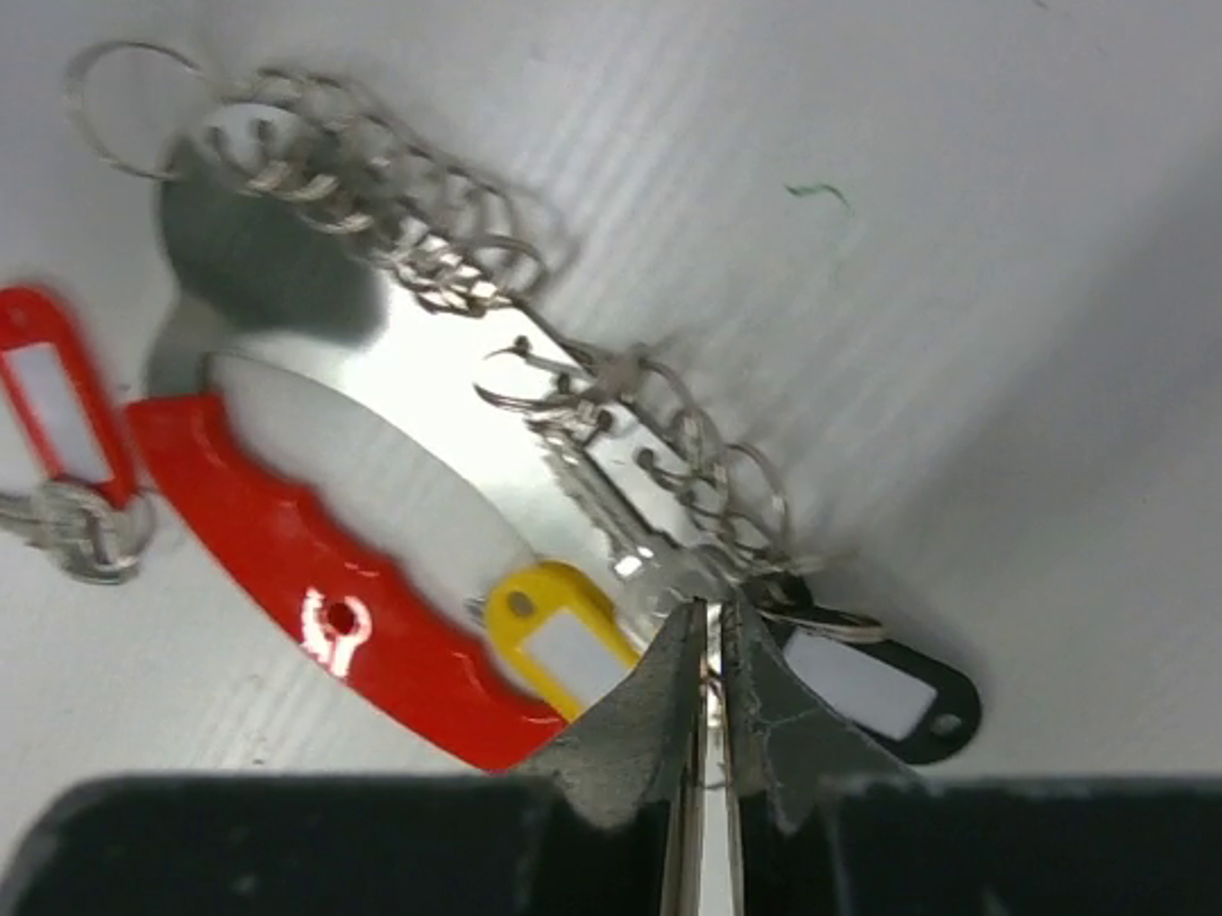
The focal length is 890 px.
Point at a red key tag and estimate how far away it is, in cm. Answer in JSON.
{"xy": [48, 372], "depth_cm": 17.9}
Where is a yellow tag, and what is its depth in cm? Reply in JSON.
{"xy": [547, 617], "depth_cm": 17.2}
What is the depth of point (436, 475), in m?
0.172
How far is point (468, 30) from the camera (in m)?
0.145
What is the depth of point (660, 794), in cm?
7.2
